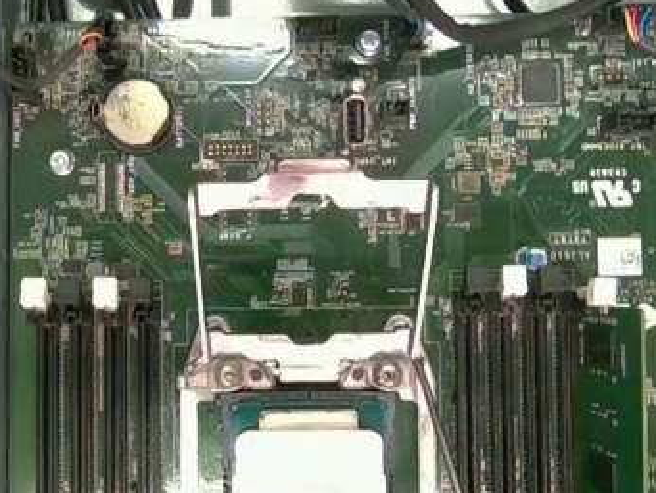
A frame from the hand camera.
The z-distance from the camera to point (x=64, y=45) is 22.9 centimeters.
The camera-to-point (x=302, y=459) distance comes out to 22.0 centimeters.
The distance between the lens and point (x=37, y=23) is 22.9 centimeters.
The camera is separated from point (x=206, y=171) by 23.0 centimeters.
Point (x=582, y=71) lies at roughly 24.0 centimeters from the camera.
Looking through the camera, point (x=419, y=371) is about 22.5 centimeters away.
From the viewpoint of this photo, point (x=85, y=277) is 22.5 centimeters away.
